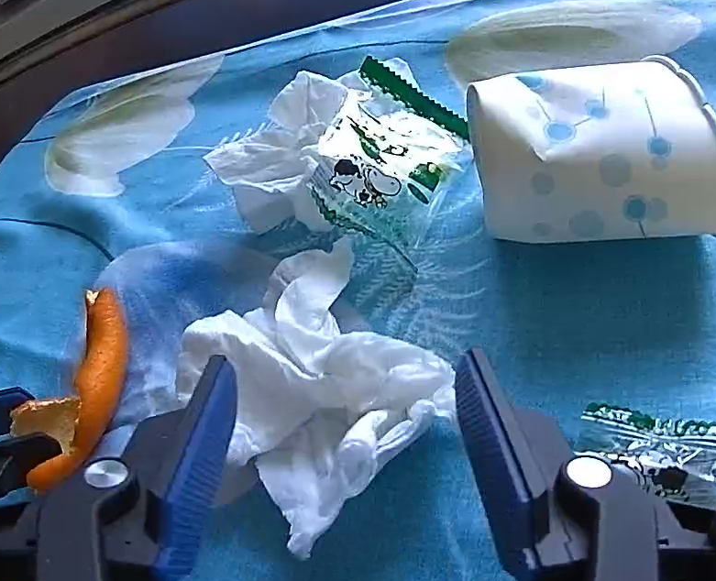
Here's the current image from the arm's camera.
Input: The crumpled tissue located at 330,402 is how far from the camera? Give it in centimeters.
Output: 15.2 centimeters
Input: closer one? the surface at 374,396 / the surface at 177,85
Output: The surface at 374,396
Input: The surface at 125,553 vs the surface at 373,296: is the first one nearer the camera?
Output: Yes
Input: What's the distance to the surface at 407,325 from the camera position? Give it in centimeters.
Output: 18.2 centimeters
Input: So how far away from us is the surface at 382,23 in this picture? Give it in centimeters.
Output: 31.3 centimeters
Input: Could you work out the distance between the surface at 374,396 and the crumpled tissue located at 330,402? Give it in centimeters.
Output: 1.2 centimeters
